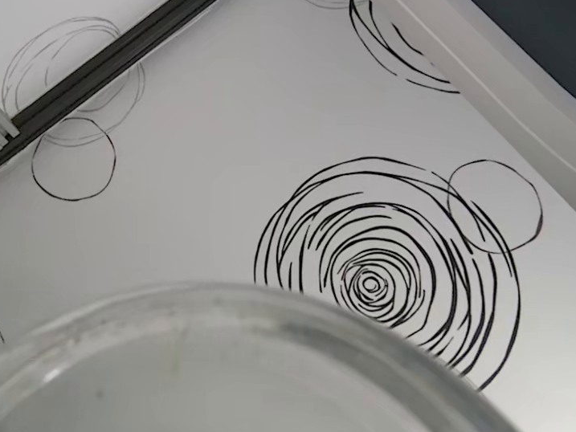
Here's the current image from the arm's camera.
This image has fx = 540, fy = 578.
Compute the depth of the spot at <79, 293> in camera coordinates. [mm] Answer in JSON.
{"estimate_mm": 663}

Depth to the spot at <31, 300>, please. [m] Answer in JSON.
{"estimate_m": 0.655}

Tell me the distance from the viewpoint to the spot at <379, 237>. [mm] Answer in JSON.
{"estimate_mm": 717}

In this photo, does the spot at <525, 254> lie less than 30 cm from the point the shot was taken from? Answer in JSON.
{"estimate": false}

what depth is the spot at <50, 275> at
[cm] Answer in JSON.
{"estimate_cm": 66.5}

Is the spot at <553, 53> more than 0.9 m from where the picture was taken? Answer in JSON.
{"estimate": true}

